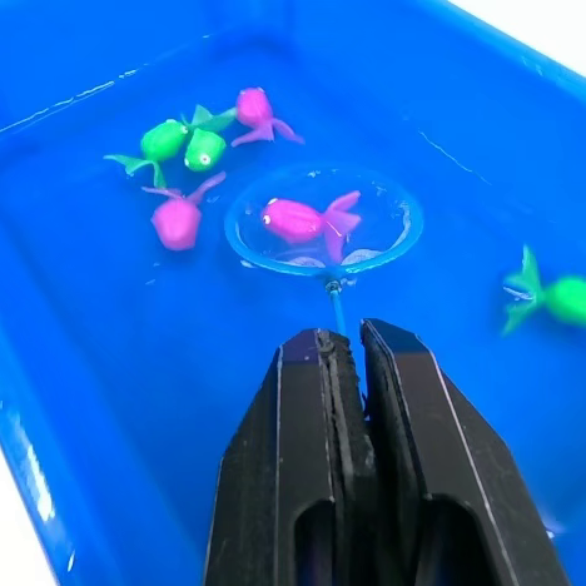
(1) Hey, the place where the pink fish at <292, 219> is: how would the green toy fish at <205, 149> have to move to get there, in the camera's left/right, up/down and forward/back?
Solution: right: 40 mm, then down: 37 mm, then back: 33 mm
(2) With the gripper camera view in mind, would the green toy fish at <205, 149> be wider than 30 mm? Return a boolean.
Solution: false
